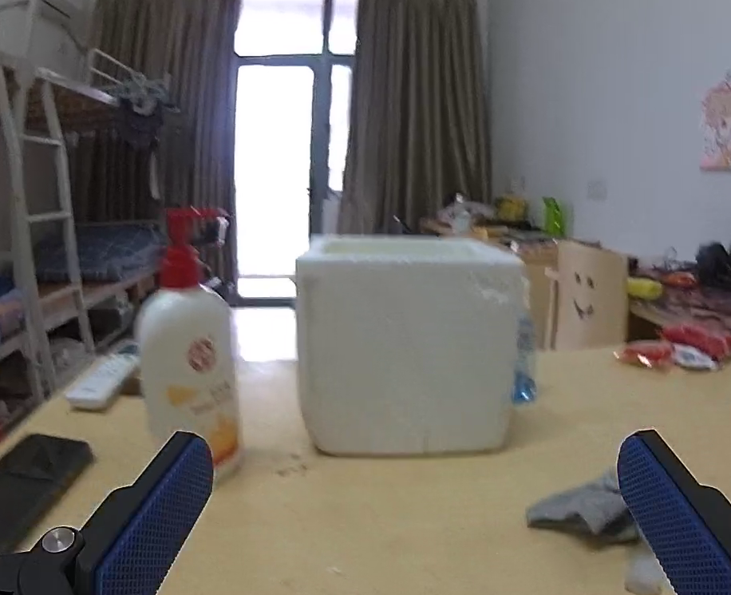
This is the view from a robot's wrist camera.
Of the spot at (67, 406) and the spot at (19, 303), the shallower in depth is the spot at (67, 406).
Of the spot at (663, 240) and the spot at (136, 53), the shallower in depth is the spot at (663, 240).
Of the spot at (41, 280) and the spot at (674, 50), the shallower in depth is the spot at (674, 50).
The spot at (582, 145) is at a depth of 7 feet.
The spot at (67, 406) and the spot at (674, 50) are 7 feet apart.
